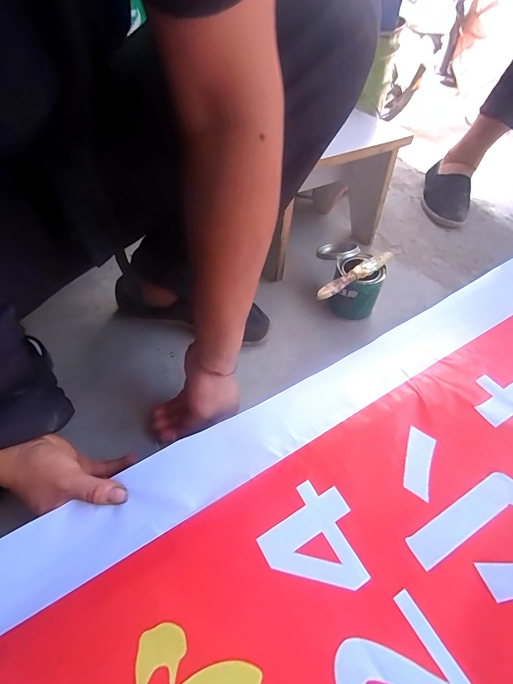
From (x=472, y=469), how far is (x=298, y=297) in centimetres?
38.9

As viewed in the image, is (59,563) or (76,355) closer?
(59,563)

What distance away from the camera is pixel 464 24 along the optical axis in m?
1.846

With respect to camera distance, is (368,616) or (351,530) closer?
(368,616)

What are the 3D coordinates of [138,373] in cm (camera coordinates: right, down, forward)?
(-17.9, 4.9, 53.6)

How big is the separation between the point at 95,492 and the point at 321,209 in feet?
2.420

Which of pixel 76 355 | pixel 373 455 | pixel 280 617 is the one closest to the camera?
pixel 280 617

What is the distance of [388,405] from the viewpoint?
1.409ft

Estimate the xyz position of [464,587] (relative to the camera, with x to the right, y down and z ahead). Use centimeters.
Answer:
(19.5, 23.0, 33.0)

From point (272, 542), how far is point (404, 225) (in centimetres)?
74.3

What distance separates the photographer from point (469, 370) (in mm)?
451

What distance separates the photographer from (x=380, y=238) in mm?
799

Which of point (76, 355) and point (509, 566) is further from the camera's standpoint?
point (76, 355)

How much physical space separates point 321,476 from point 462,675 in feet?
0.624

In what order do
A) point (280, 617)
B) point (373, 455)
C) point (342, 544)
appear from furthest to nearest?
point (373, 455)
point (342, 544)
point (280, 617)

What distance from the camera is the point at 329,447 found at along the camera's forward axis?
40.0cm

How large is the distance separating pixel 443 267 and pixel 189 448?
627 millimetres

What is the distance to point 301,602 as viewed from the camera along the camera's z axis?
0.326 metres

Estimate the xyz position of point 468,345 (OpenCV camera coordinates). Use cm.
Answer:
(28.5, 0.5, 47.4)

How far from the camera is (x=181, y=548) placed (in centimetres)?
34.8

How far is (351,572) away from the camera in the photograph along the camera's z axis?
340mm

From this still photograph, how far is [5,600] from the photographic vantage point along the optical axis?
12.78 inches

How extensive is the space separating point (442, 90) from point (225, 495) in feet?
8.581
